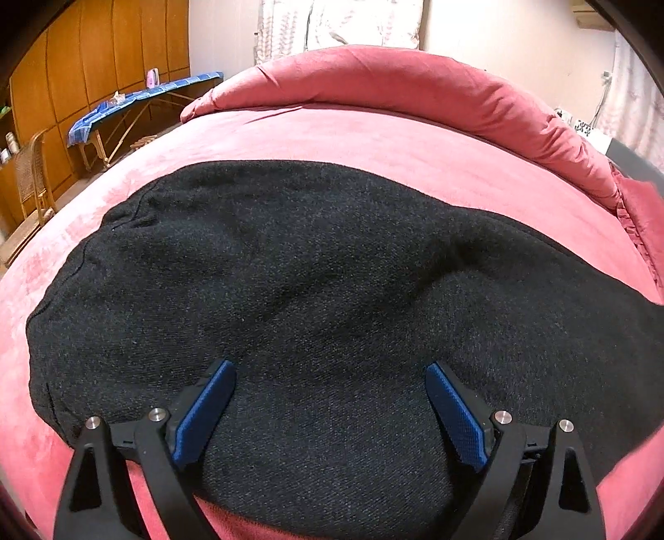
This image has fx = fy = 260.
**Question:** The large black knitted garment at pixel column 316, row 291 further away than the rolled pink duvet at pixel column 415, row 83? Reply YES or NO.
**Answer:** NO

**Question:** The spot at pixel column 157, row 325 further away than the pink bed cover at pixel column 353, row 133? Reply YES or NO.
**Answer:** NO

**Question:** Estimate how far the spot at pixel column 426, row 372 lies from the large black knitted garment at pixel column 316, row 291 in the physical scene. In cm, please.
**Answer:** around 6.4 centimeters

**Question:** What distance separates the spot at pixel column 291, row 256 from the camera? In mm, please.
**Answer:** around 130 millimeters

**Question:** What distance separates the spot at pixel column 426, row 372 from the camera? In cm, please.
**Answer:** around 10.4 centimeters

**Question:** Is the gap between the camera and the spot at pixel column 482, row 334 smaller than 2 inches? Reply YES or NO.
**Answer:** NO

